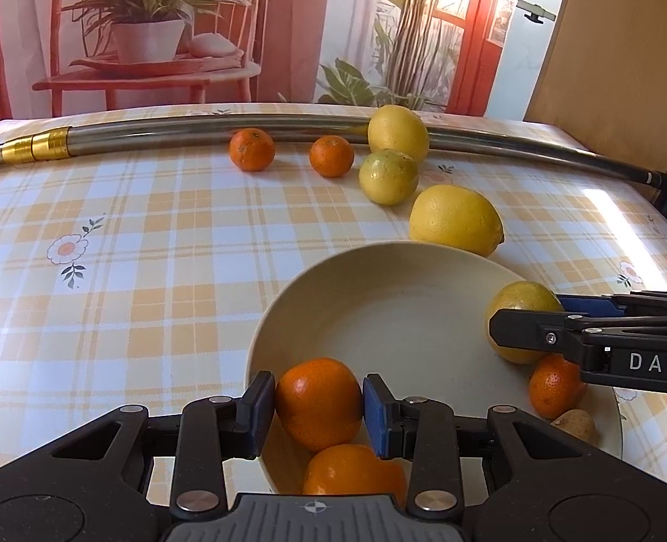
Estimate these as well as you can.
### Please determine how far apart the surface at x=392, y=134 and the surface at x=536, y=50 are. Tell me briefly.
91.5 centimetres or so.

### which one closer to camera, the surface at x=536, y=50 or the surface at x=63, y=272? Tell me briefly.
The surface at x=63, y=272 is nearer.

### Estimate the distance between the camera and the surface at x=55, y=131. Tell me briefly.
29.7 centimetres or so.

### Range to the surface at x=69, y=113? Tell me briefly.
Looks like 64.5 centimetres.

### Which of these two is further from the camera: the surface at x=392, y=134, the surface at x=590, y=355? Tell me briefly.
The surface at x=392, y=134.

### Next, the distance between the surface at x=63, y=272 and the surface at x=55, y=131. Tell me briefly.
Roughly 17.9 centimetres in a straight line.

